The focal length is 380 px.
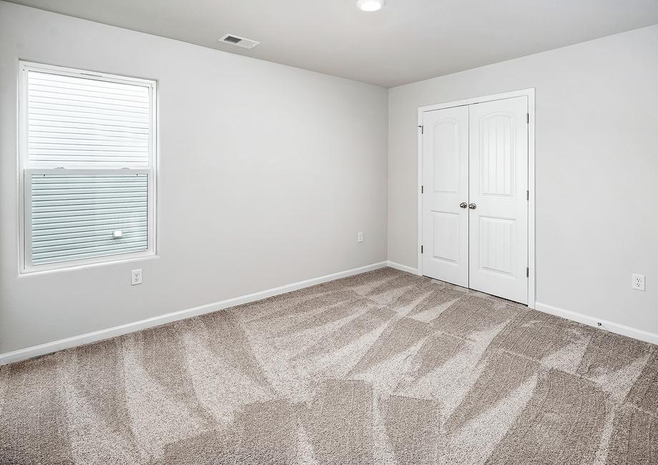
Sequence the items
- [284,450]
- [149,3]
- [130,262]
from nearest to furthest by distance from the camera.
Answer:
[284,450]
[149,3]
[130,262]

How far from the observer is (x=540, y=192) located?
3650 millimetres

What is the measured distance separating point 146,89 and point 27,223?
138 cm

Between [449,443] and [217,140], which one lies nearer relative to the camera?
[449,443]

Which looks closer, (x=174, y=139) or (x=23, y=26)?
(x=23, y=26)

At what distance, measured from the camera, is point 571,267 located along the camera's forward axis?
3.47m

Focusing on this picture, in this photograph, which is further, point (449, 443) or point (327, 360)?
point (327, 360)

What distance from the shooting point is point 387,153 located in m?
5.16

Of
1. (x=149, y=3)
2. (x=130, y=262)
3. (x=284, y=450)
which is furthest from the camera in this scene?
(x=130, y=262)

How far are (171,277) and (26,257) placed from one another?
3.39 ft

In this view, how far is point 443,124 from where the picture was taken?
4461 mm

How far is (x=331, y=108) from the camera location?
4.48 meters

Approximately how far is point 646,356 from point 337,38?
3.42 m

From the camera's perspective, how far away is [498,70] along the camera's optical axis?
152 inches

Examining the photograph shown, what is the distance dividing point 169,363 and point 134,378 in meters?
0.26

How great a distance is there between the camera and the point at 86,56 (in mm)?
2846

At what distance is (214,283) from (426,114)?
10.4 feet

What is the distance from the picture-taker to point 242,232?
3.82m

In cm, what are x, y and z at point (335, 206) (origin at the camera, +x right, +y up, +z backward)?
(8, 32, -463)

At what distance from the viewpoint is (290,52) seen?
358 centimetres

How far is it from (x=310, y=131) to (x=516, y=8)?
229cm

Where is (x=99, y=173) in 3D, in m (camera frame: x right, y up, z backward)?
(-1.81, 0.47, -3.00)

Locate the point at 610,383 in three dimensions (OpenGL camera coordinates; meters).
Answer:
(1.79, -0.96, -2.42)
